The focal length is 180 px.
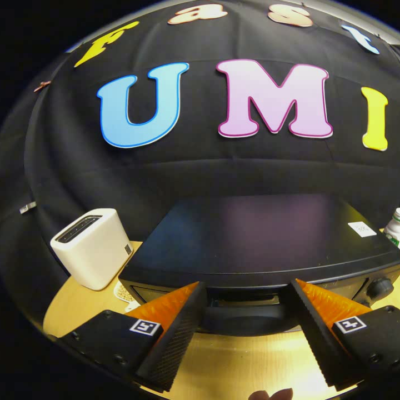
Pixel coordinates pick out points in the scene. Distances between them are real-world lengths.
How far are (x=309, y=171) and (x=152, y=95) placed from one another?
0.595 metres

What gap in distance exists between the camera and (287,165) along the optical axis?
1.692ft

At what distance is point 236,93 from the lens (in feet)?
1.497

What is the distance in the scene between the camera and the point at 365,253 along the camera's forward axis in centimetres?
12.3

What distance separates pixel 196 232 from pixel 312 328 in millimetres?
183

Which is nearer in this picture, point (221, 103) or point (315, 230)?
point (315, 230)

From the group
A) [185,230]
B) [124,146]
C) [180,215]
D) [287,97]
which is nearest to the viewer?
[185,230]

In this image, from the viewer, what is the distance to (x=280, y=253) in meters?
0.162

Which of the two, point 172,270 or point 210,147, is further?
point 210,147

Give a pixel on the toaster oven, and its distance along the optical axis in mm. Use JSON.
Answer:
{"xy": [261, 245], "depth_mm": 181}

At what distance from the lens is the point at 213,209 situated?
28.7 centimetres

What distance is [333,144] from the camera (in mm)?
462

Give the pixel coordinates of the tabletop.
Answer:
[246,361]

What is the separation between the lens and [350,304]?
62 mm

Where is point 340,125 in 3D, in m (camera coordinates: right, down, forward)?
(0.450, -0.307, 0.434)

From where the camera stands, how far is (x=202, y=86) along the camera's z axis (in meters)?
0.464

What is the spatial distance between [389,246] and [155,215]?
637 mm

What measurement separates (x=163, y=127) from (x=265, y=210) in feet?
1.448

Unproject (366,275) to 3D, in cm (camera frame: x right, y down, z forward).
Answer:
(15.1, 8.5, 10.3)
